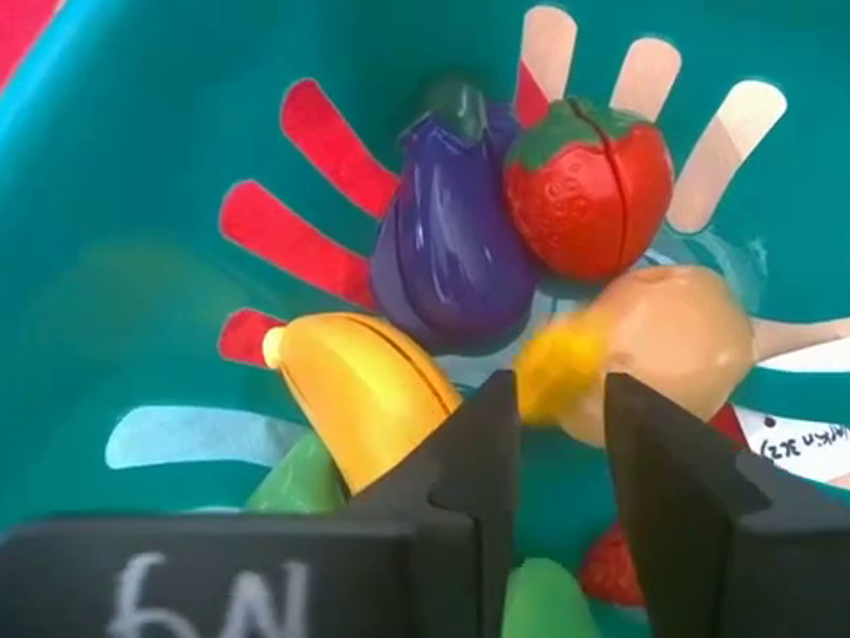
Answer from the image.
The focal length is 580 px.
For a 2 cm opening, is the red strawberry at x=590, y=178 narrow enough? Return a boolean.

false

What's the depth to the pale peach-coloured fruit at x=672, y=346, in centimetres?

13.6 cm

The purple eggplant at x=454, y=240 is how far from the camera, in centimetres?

15.0 cm

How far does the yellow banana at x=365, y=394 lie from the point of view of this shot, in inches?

5.4 in

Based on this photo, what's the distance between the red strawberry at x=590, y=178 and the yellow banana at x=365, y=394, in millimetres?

75 mm

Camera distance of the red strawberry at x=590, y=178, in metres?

0.140 m

